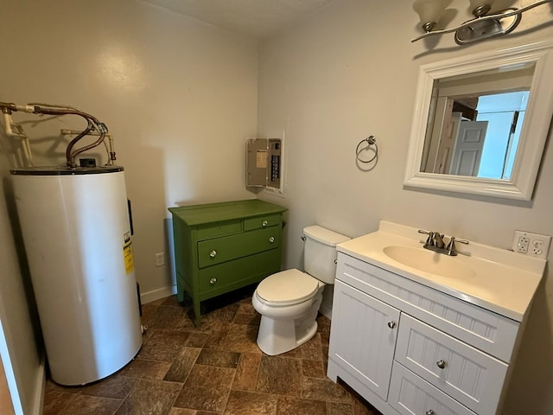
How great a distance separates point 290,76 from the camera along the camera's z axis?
2.18 metres

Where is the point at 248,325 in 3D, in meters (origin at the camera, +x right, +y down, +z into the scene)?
(-0.22, 0.93, 2.02)

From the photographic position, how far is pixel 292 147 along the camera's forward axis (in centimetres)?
227

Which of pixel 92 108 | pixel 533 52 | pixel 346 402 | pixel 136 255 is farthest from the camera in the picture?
pixel 136 255

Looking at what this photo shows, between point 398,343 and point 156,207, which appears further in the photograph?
point 156,207

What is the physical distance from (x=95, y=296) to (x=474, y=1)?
235 centimetres

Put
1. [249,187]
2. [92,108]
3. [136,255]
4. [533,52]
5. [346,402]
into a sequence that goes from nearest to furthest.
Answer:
[533,52], [346,402], [92,108], [136,255], [249,187]

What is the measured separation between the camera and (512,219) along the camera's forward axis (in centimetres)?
119

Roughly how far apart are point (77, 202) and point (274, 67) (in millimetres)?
1906

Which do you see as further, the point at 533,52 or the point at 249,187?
the point at 249,187

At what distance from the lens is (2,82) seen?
1.49m

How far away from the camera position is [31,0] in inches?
59.3

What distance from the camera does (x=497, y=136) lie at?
1.21 meters

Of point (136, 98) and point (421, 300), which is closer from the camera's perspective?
point (421, 300)

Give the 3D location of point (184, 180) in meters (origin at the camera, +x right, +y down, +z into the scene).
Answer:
(-0.81, -0.24, 2.26)

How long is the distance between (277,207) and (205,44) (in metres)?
1.51

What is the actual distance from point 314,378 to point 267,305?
52cm

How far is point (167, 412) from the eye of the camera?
1348 millimetres

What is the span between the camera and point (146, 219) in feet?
6.98

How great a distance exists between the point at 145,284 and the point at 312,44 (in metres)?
2.41

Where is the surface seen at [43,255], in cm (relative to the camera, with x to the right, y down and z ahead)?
(-116, 24, 127)

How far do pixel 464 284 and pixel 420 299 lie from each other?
178 mm

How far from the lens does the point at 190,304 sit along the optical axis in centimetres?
226
